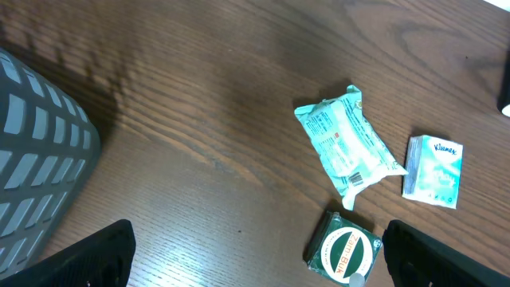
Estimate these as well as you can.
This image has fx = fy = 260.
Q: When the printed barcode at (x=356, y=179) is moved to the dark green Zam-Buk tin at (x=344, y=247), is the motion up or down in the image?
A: down
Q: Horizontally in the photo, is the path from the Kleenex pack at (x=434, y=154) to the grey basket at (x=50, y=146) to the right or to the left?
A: left
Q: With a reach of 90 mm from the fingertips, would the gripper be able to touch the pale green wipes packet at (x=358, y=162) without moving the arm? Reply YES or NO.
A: NO
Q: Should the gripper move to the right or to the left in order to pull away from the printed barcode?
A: left
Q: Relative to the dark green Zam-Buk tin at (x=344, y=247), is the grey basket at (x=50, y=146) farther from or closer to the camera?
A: closer
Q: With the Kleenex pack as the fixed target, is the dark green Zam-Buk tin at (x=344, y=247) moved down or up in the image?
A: up
